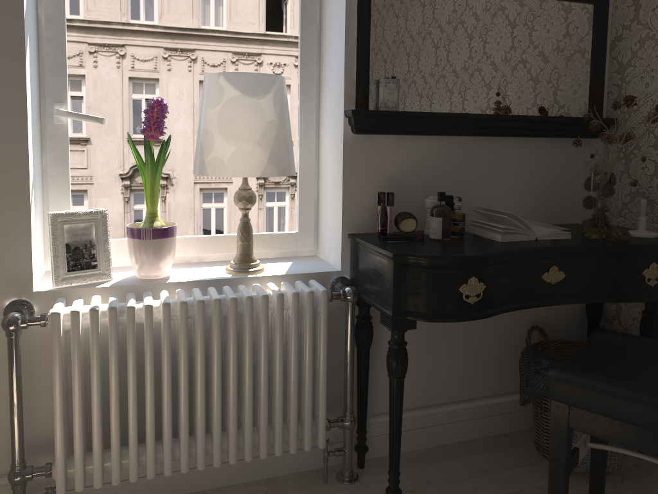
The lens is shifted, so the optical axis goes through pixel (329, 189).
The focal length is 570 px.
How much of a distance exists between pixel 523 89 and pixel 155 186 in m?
1.37

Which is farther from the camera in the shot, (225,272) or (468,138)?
(468,138)

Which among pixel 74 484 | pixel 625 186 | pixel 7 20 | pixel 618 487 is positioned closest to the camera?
pixel 7 20

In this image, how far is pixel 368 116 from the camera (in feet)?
6.13

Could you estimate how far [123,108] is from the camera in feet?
6.27

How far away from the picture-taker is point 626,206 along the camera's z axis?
86.1 inches

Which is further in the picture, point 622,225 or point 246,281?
point 622,225

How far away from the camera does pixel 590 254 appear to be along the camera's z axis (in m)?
1.83

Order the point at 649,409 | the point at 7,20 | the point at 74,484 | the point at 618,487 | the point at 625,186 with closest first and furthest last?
the point at 649,409
the point at 7,20
the point at 74,484
the point at 618,487
the point at 625,186

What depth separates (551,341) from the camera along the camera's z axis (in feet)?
7.36

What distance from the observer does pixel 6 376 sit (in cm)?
163

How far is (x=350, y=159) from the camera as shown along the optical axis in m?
1.93

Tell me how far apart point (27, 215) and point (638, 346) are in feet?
5.79

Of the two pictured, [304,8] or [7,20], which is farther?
[304,8]

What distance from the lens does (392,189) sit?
199cm

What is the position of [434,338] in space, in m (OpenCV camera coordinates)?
(0.39, 0.55, 2.10)

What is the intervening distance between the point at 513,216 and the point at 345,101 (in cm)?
67

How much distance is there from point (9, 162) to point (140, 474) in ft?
3.39

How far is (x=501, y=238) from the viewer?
1.83m

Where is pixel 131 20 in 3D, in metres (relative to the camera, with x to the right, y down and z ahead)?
(-0.66, -0.56, 1.89)

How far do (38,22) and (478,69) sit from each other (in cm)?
149

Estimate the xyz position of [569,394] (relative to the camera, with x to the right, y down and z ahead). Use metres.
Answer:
(0.58, 0.49, 1.36)

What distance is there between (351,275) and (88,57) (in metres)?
1.13
